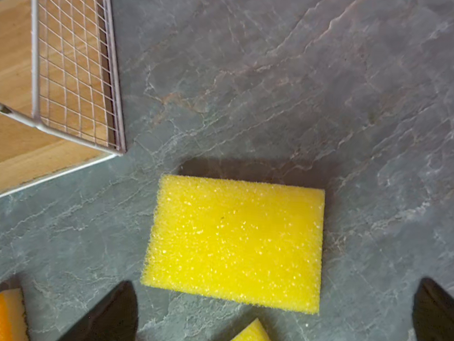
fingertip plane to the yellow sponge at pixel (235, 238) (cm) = 8
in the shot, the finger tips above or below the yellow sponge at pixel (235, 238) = below
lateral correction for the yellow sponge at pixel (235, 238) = left
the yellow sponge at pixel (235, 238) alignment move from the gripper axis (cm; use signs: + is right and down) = (-2, 6)
